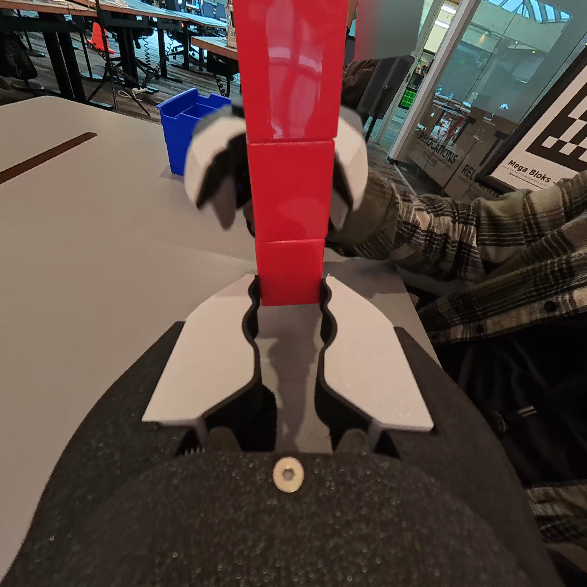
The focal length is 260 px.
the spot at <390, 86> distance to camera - 148 cm.
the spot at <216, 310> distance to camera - 10 cm.
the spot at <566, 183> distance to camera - 33 cm.
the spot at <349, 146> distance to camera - 14 cm.
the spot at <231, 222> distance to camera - 20 cm.
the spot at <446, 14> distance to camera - 353 cm.
